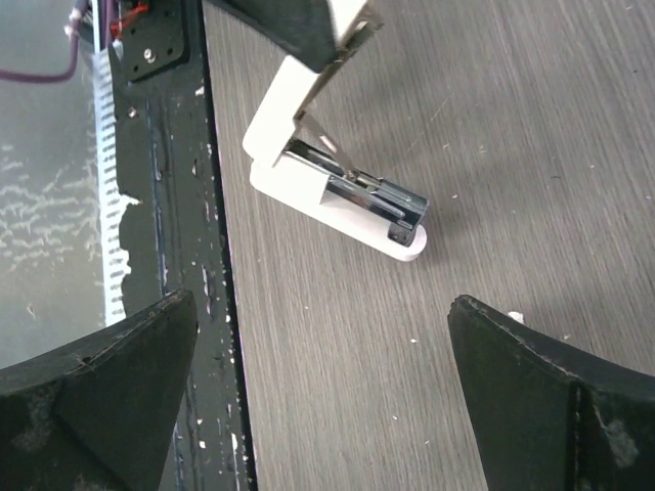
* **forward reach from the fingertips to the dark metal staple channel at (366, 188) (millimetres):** 91
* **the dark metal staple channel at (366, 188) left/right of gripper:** right
